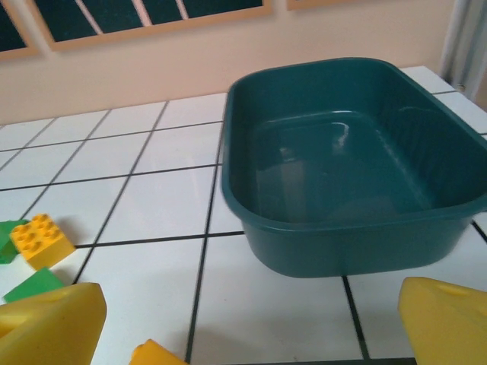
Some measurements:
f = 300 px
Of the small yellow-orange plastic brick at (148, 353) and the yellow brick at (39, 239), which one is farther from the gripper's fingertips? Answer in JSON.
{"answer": "yellow brick"}

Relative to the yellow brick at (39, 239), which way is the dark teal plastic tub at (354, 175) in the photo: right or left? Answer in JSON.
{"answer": "right"}

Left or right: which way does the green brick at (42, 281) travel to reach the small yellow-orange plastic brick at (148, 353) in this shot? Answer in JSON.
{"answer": "right"}

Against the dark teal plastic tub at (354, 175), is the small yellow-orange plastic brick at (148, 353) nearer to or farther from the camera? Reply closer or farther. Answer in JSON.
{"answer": "closer"}

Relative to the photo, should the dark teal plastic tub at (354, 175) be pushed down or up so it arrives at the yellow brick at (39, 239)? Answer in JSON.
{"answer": "down"}

